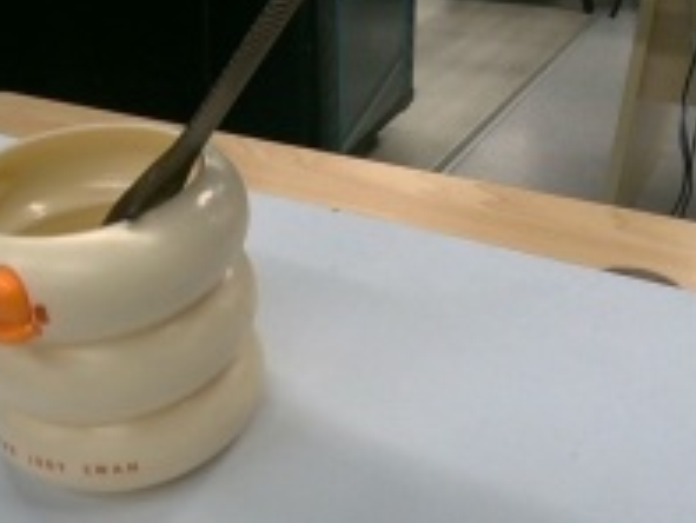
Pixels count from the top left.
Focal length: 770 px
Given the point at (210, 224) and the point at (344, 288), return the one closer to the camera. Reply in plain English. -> The closer one is the point at (210, 224).
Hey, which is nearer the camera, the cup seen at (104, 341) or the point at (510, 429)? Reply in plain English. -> The cup seen at (104, 341) is in front.
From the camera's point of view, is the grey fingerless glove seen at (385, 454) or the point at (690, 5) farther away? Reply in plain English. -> I can't answer that: there isn't a grey fingerless glove in the photo.
